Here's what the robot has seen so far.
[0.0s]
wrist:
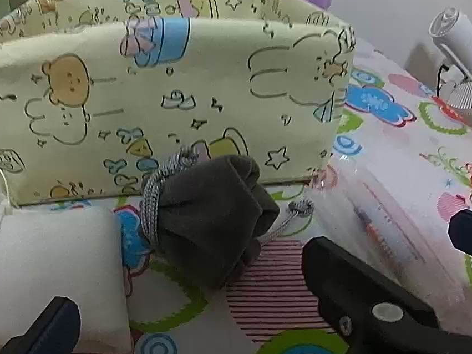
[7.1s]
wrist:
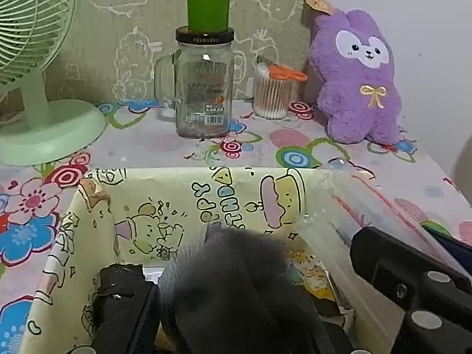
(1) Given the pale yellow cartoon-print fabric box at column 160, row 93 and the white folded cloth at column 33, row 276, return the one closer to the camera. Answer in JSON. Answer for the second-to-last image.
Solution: {"answer": "white folded cloth"}
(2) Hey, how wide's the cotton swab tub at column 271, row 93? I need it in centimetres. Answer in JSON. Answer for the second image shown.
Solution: {"answer_cm": 6.5}
